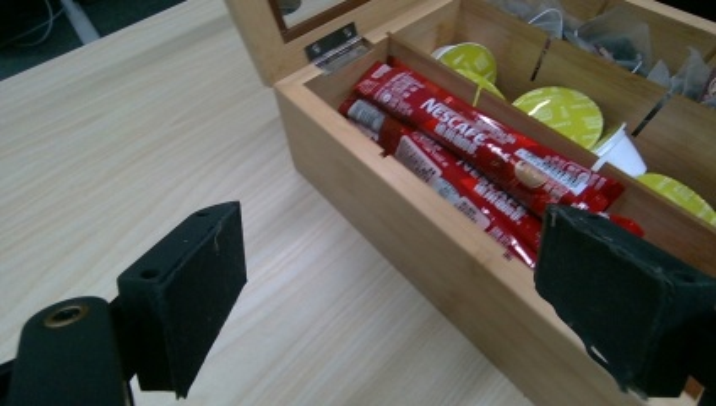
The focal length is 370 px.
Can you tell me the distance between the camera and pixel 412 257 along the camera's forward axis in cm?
19.0

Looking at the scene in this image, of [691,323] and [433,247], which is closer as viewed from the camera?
[691,323]

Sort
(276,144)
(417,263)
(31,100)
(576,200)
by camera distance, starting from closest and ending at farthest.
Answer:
(576,200) < (417,263) < (276,144) < (31,100)

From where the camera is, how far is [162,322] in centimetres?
6.3

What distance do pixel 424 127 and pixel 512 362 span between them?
0.389 feet

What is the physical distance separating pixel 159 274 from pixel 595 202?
0.17 metres

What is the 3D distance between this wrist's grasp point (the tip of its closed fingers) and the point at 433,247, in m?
0.06

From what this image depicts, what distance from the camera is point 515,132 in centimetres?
18.6

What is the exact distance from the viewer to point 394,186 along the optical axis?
16.2cm

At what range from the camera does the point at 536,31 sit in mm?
225

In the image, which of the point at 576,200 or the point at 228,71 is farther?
the point at 228,71

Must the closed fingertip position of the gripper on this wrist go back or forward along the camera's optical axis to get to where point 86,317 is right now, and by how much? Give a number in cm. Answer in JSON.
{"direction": "back", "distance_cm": 5.2}

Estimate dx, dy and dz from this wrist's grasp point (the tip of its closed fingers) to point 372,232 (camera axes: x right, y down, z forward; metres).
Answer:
(-0.001, 0.011, 0.103)

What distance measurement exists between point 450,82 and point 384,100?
43 mm

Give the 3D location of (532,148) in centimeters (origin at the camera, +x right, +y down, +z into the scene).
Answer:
(8.7, -2.7, 18.0)

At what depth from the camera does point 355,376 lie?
18.7cm

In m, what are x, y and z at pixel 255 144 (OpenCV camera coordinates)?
(-0.077, -0.044, 0.280)

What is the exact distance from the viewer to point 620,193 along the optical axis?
0.16 m

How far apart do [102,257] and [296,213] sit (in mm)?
126

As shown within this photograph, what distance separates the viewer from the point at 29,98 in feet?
1.05

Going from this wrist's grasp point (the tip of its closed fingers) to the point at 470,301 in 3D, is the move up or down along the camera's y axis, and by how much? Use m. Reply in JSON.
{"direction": "down", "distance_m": 0.039}

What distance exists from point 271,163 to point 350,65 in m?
0.10

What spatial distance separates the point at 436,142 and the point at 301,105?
7.3 centimetres

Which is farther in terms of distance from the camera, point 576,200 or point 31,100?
point 31,100

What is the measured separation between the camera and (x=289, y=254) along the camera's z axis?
0.747 feet

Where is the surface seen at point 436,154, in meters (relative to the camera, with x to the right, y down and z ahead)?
(0.037, -0.022, 0.170)

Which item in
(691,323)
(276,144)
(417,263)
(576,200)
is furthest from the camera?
(276,144)
